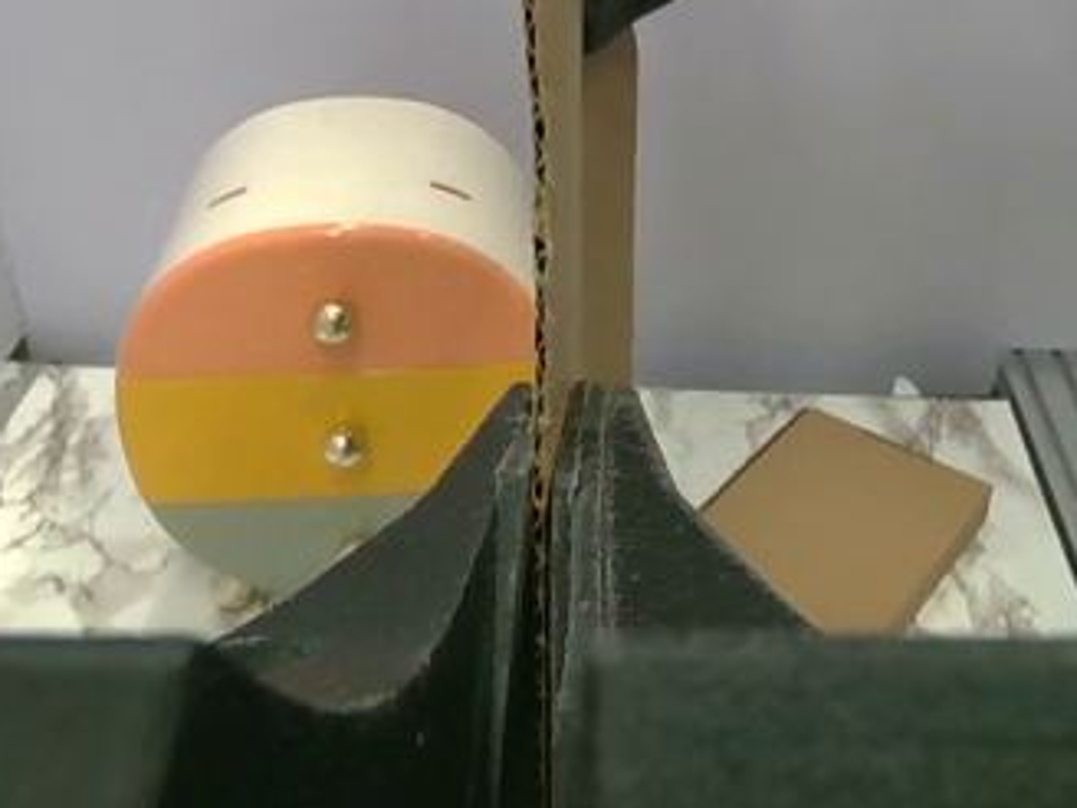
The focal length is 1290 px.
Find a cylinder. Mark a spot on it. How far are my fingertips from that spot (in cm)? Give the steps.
Where the fingertips would meet: at (563, 411), depth ≈ 14.9 cm
Cylinder: at (333, 323), depth ≈ 62.6 cm
Forward = object depth - fingertip depth = 62.6 - 14.9 = 47.7 cm
Right of the fingertips ≈ -13.5 cm
Down from the fingertips ≈ 1.7 cm
Distance = sqrt(forward^2 + right^2 + down^2) = sqrt(47.7^2 + (-13.5)^2 + 1.7^2) = 49.6 cm
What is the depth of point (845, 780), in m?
0.031
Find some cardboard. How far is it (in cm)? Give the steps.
Position in the image: (852, 520)
Opposite edges: (760, 451), (937, 582)
Size in pixels = sqrt((937 - 760)^2 + (582 - 451)^2) = 220 px
Actual size ≈ 13.8 cm
Distance from the camera = focal length * actual size / size in pixels = 1290 * 13.8 / 220 = 80.9 cm
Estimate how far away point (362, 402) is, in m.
0.657
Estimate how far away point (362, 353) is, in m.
0.644
